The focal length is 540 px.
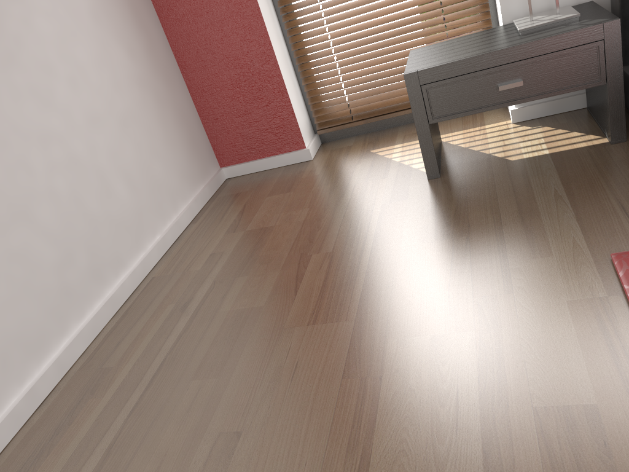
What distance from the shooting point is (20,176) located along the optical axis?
169 centimetres

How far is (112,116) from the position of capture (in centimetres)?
216

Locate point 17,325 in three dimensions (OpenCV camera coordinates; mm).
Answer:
(-870, 262, 1596)

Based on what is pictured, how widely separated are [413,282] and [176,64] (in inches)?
69.7

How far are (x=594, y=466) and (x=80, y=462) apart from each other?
3.73ft

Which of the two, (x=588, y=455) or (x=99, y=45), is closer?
(x=588, y=455)

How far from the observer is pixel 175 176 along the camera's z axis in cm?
251

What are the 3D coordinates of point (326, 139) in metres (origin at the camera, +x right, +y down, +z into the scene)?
(0.06, -0.52, 2.95)

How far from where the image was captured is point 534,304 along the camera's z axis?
4.35ft

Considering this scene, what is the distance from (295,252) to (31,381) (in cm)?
92

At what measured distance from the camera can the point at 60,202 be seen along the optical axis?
1828mm

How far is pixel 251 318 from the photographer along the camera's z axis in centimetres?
166

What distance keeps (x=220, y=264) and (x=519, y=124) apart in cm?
140

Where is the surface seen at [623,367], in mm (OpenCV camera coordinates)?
(617, 263, 1086)

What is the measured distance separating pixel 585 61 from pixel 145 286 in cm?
175

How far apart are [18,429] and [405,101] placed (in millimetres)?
2126

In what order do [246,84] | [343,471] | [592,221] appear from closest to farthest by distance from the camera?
[343,471] < [592,221] < [246,84]

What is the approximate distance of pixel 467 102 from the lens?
197 centimetres

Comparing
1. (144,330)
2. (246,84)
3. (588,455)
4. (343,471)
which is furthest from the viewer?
(246,84)

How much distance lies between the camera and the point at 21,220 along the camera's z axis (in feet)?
5.47

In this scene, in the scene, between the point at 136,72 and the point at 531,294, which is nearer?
the point at 531,294

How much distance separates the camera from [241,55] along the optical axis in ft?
8.53

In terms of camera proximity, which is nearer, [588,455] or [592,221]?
[588,455]
